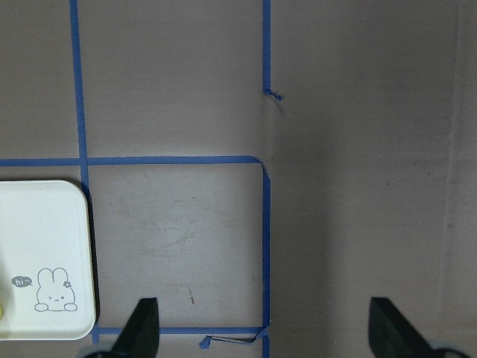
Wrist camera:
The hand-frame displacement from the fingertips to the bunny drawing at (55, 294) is 271 millimetres to the left, 136 millimetres down and 302 millimetres forward.
